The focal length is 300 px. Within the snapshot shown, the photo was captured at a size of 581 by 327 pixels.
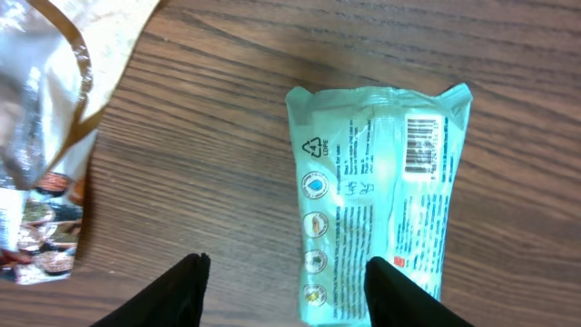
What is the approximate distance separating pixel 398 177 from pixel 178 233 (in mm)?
128

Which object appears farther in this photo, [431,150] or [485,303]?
[485,303]

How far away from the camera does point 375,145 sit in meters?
0.138

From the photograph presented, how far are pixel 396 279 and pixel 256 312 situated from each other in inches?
5.38

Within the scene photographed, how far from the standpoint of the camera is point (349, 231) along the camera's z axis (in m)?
0.148

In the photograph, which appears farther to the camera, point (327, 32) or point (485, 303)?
point (485, 303)

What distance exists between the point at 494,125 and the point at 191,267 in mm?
148

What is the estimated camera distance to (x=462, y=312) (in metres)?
0.171

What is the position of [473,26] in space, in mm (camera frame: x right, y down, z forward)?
(83, -61, 131)

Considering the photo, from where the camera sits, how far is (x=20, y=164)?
143 millimetres

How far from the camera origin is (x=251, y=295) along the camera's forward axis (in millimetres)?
182

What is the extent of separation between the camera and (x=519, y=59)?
0.133 m

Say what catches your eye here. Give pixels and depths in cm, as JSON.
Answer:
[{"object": "teal packet", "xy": [377, 182], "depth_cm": 14.2}]

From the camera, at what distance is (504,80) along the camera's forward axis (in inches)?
5.35

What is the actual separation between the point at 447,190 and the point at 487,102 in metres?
0.046

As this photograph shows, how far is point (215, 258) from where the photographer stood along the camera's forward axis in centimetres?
17.7

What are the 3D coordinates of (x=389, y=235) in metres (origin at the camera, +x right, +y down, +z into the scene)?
(0.052, 0.037, 0.149)
